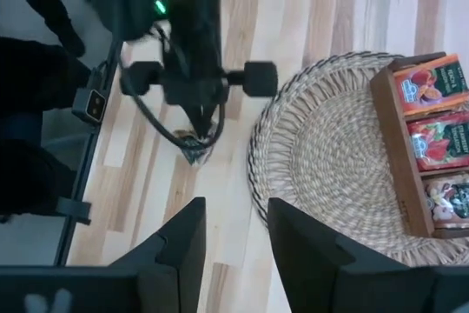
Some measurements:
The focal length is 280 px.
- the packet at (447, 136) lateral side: Right
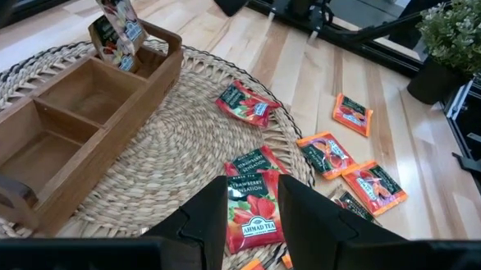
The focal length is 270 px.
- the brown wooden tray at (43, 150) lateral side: Left
